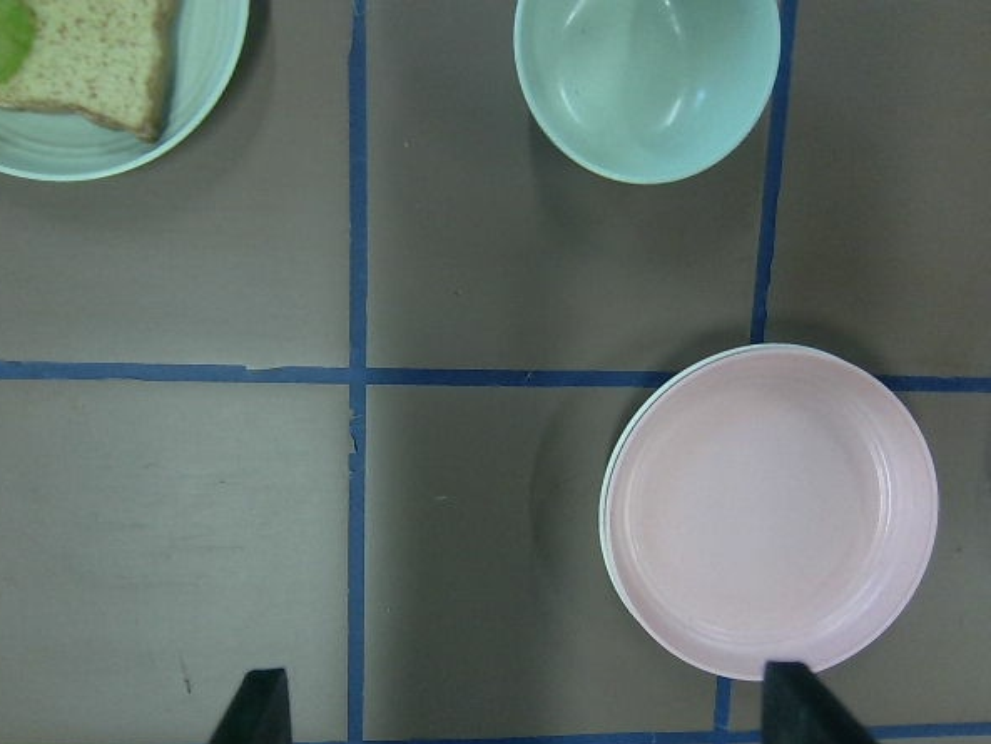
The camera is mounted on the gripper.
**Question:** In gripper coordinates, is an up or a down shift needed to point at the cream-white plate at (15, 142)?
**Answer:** Up

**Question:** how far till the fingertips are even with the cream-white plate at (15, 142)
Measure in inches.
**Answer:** 10.7in

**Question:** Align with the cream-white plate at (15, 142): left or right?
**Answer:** Left

